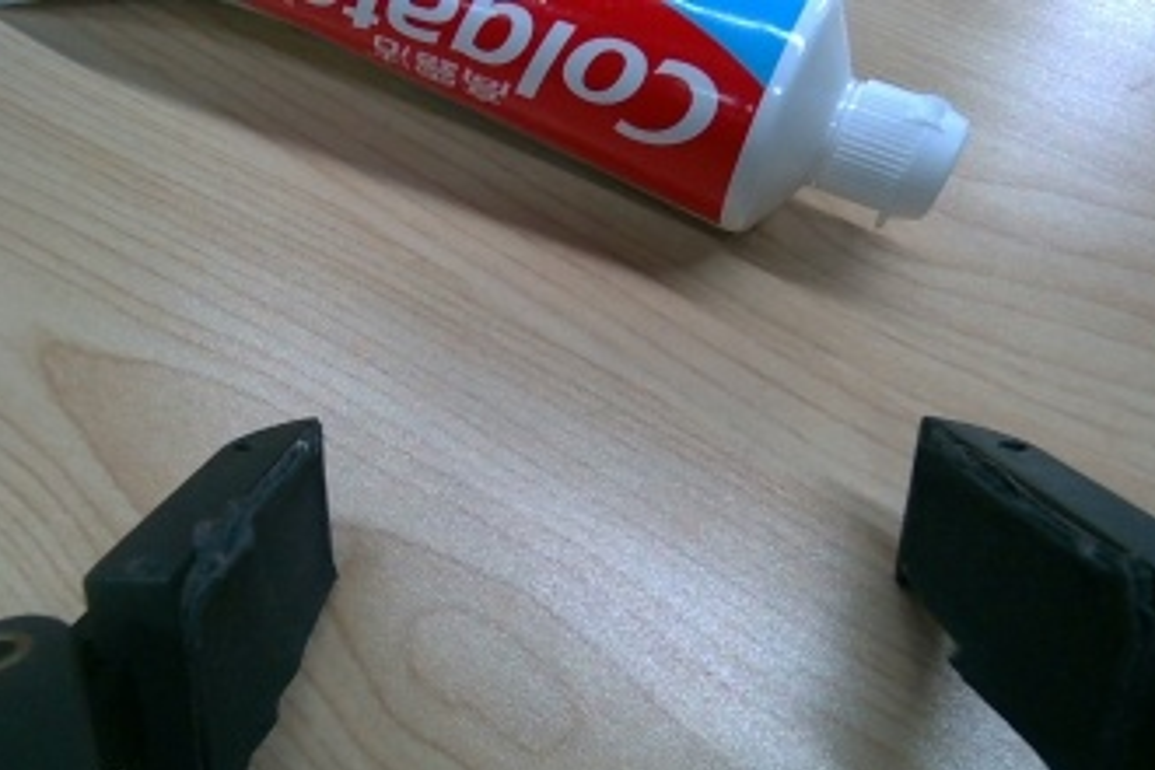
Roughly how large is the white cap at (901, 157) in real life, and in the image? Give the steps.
Actual size ≈ 1.7 cm
Opposite edges: (832, 134), (948, 173)
Size in the image = √((948 - 832)² + (173 - 134)²) = 122 px
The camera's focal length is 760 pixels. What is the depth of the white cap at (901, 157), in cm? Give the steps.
Distance = focal length × actual size / size in the image = 760 × 1.7 / 122 = 10.6 cm
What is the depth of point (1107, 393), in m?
0.117
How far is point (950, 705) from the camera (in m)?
0.096
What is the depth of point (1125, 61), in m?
0.155
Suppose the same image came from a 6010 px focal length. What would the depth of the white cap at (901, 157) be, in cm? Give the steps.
Distance = focal length × actual size / size in the image = 6010 × 1.7 / 122 = 83.7 cm
